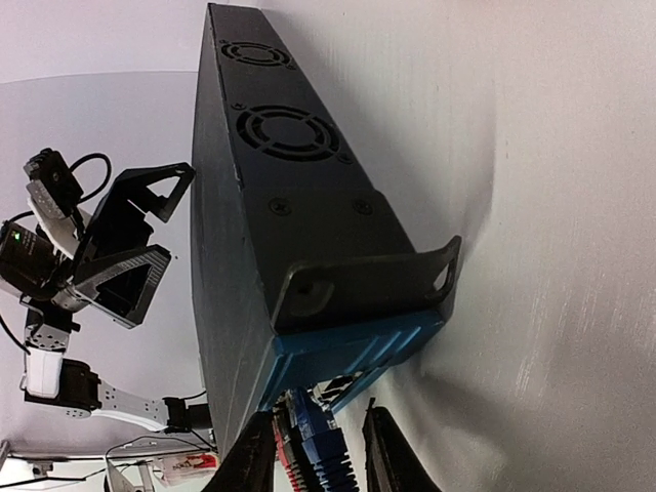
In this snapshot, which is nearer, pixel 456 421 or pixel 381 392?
pixel 456 421

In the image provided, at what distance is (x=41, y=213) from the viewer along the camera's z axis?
0.730ft

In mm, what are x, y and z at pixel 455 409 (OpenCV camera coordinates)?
(35, 42, 80)

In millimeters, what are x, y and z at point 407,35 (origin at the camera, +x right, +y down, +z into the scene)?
(25, -62, 88)

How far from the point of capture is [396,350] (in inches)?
3.38

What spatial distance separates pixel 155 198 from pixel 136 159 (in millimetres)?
537

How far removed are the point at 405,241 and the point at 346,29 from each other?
8.8 cm

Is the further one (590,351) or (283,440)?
(283,440)

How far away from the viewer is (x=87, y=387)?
1.574ft

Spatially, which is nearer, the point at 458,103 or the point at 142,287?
the point at 458,103

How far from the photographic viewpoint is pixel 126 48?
1.854 ft

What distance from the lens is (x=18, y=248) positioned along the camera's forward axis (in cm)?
24.9

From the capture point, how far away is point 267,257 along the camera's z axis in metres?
0.078

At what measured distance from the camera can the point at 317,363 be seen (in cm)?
7.5

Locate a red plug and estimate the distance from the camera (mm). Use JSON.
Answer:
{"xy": [288, 451], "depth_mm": 109}

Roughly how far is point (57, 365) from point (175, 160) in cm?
55.9

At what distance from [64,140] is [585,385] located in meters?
0.934

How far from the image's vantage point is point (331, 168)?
109 mm

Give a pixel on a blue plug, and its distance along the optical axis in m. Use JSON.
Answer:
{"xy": [330, 443], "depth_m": 0.088}
